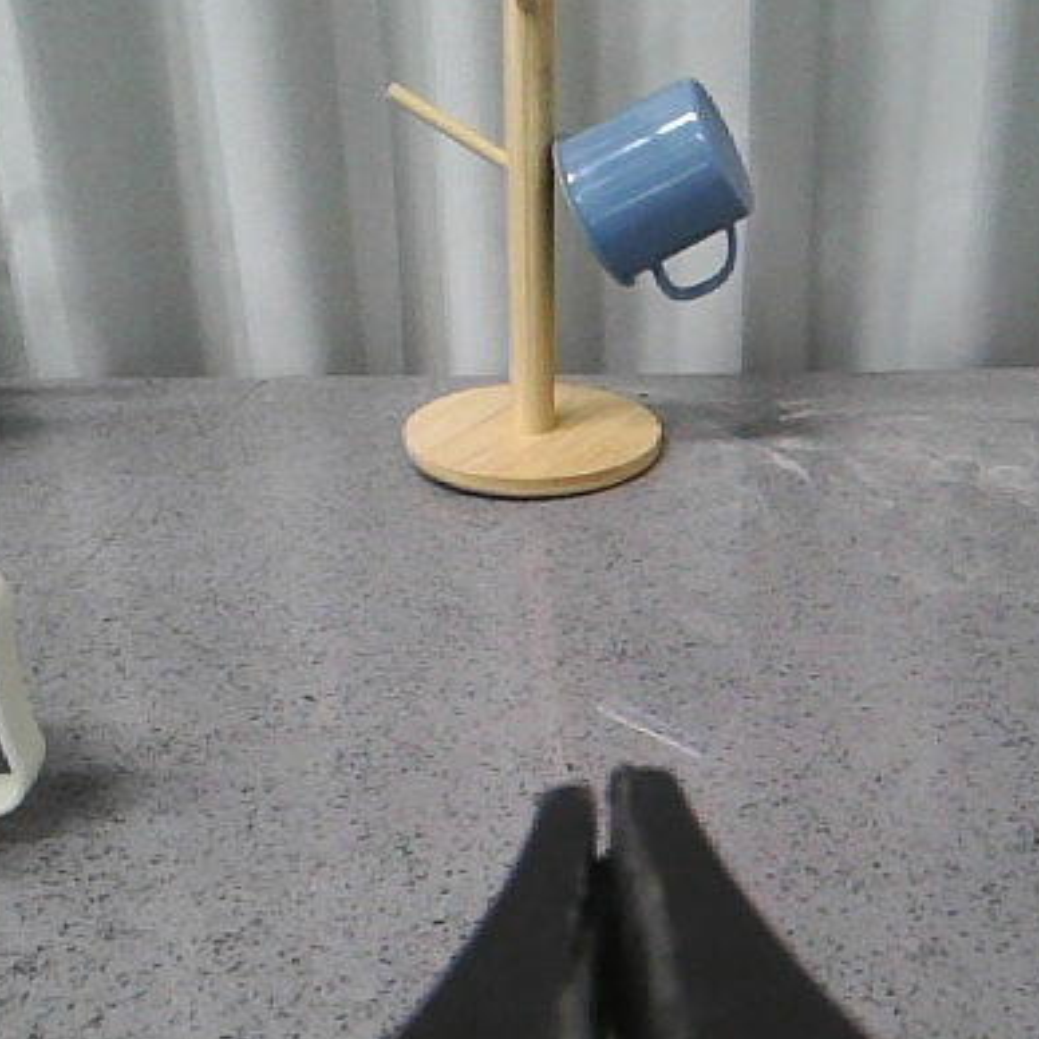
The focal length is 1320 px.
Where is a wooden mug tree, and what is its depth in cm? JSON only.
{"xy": [526, 437], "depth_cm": 63.4}
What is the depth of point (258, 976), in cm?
32.7
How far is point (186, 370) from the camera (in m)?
0.804
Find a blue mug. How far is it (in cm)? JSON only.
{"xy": [654, 178], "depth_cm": 55.1}
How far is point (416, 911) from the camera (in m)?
0.346
